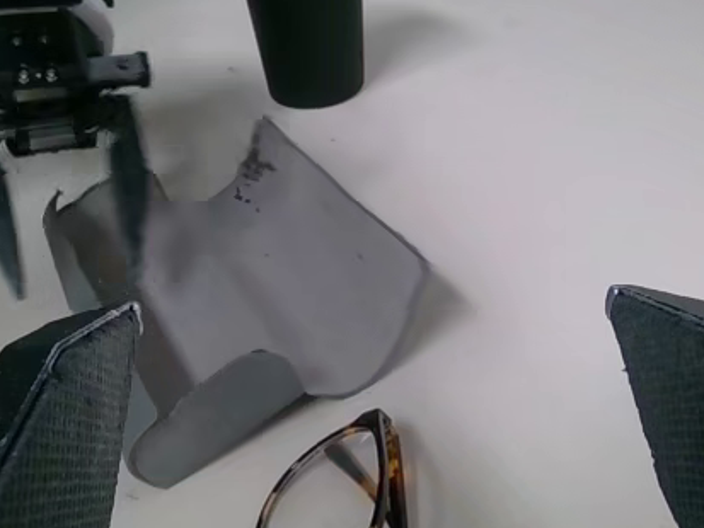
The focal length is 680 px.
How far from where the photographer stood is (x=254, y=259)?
0.29 m

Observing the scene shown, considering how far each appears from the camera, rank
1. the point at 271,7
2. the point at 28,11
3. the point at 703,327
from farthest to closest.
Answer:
1. the point at 271,7
2. the point at 28,11
3. the point at 703,327

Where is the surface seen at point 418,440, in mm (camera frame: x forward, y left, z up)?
(213, -21, -56)

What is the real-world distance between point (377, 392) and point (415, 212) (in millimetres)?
102

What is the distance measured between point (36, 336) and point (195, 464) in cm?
14.4

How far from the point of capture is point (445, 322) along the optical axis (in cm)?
25.0

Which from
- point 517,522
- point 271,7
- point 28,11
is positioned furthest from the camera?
point 271,7

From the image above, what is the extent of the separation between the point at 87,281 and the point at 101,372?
0.20 m

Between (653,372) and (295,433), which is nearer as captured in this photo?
(653,372)

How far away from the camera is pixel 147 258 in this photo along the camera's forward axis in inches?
11.32

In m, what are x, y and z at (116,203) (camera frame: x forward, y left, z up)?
(0.278, 0.099, 0.026)

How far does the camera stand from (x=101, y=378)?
0.08 meters

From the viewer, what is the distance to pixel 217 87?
439 mm

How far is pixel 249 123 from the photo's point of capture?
39.6 cm

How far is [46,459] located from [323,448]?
0.15 meters

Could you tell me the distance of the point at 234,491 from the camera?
205 millimetres

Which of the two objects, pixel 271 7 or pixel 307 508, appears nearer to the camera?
pixel 307 508

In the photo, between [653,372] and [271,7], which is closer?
[653,372]

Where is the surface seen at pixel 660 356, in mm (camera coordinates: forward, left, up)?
(90, -40, -12)

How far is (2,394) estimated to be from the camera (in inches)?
2.59

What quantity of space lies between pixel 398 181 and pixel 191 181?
0.11 m

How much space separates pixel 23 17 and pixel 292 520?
0.21 m

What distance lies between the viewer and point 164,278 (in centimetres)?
28.4
